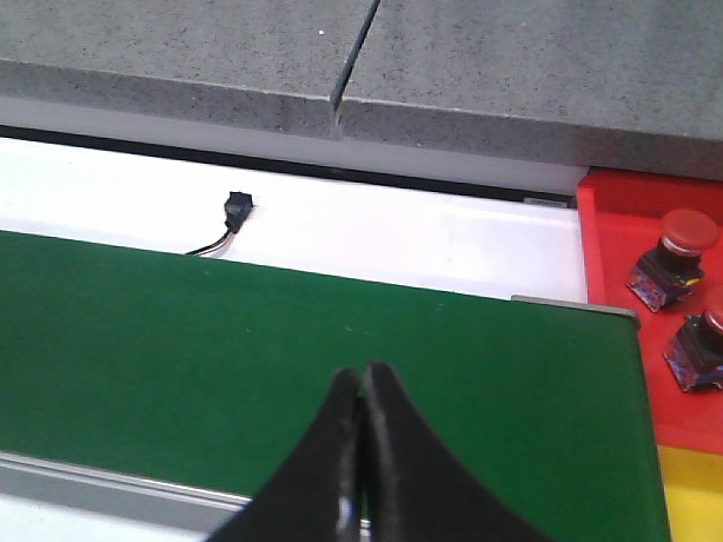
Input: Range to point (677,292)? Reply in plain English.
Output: Its depth is about 0.433 m.
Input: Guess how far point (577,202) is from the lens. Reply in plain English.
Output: Roughly 0.496 m.
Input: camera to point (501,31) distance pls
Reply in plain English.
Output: About 0.557 m.
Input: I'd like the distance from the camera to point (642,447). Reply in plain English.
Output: It's 0.311 m away.
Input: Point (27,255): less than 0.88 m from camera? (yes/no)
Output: yes
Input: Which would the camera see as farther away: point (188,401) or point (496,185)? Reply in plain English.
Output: Point (496,185), it's more distant.
